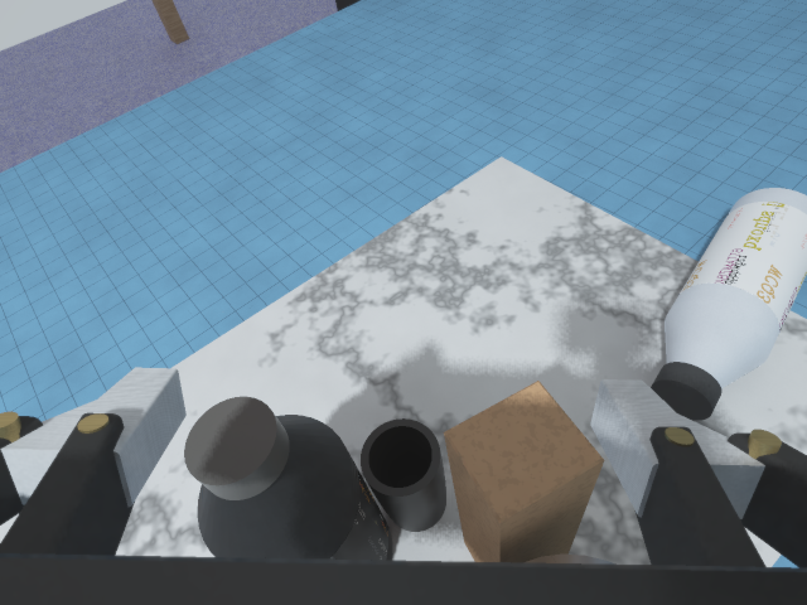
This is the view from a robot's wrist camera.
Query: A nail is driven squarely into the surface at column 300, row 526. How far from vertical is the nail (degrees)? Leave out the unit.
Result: 58
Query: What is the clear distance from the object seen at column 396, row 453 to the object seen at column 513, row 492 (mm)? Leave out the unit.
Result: 15
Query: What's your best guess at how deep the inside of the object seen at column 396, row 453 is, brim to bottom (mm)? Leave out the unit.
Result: 56
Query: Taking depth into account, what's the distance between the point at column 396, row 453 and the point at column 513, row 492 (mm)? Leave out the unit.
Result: 122
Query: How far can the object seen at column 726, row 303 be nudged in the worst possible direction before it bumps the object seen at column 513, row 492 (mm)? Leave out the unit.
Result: 89
